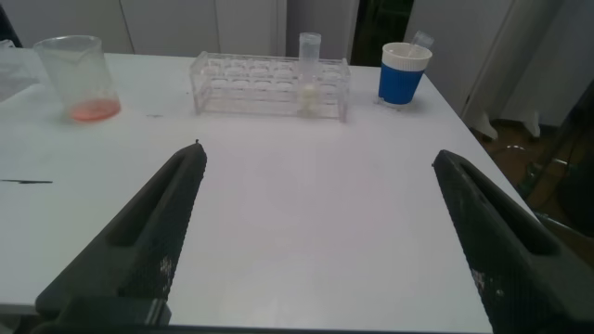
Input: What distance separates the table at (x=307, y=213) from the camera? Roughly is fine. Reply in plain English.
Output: From the viewpoint of this photo, the table at (x=307, y=213) is 325 millimeters away.
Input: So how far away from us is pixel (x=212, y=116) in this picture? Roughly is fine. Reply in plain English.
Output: From the viewpoint of this photo, pixel (x=212, y=116) is 471 millimeters away.
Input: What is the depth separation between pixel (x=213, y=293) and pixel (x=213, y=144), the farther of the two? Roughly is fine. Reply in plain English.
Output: Compared with pixel (x=213, y=293), pixel (x=213, y=144) is farther from the lens by 162 millimeters.
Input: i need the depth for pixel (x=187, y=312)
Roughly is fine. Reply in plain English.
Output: The distance from the camera to pixel (x=187, y=312) comes out to 242 millimeters.
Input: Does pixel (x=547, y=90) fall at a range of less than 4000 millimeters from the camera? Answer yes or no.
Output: yes
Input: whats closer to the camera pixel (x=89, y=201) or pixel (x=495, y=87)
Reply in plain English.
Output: Between pixel (x=495, y=87) and pixel (x=89, y=201), the nearer to the camera turns out to be pixel (x=89, y=201).
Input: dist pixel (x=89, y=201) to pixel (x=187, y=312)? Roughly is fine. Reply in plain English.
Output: The segment joining pixel (x=89, y=201) and pixel (x=187, y=312) has a length of 180 millimeters.
